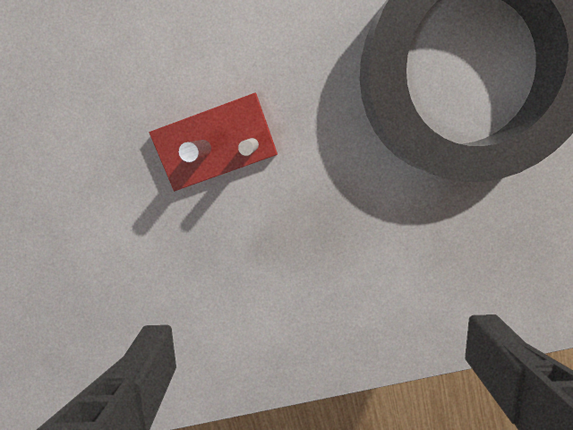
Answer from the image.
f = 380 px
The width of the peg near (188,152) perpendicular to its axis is 0.009 meters.
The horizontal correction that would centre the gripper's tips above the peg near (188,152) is 0.088 meters.
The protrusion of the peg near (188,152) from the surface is 0.030 meters.
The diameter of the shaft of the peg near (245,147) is 0.007 meters.
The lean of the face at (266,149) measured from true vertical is 90°.
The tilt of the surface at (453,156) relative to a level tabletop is 0°.
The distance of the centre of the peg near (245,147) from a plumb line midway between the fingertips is 0.075 meters.
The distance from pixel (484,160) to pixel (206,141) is 0.143 meters.
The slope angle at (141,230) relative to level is 0°.
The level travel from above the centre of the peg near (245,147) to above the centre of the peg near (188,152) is 0.027 meters.
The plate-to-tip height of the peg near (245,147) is 0.031 meters.
